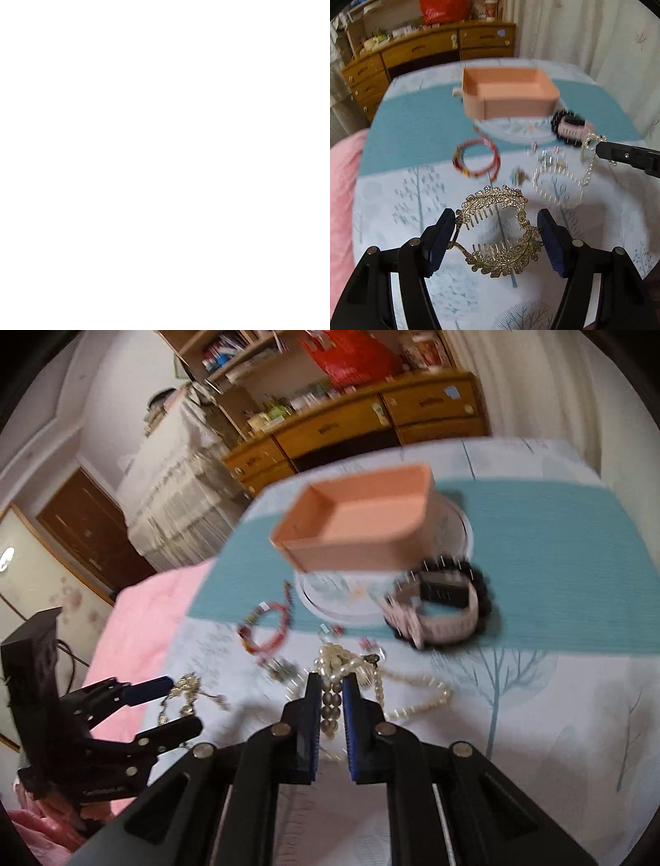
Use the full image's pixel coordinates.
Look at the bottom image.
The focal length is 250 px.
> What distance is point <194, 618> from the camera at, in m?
Close to 0.372 metres.
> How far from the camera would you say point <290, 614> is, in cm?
Depth: 26.6 centimetres.
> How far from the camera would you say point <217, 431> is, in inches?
Around 39.5 inches.
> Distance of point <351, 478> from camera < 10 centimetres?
no
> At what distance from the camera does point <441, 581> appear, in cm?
Depth: 17.5 centimetres.
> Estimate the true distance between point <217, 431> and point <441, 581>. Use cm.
~145.8 centimetres
